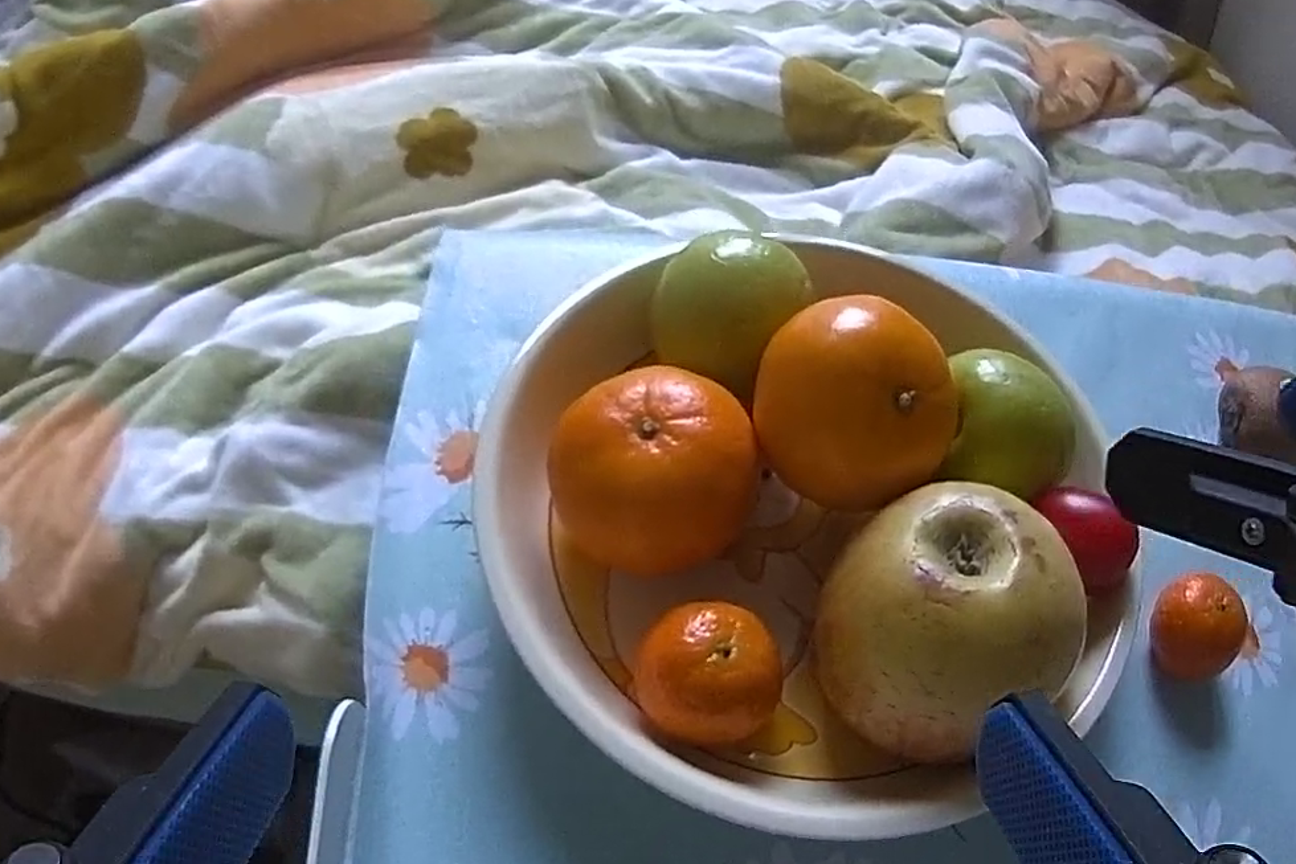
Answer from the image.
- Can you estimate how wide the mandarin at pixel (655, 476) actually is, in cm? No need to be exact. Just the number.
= 6
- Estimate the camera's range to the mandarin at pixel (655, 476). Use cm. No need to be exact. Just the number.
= 20
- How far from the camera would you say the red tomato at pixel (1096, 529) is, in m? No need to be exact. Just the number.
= 0.20
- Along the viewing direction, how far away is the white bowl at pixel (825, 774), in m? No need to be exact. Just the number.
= 0.20
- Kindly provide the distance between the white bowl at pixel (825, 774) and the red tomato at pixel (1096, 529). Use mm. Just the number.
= 102
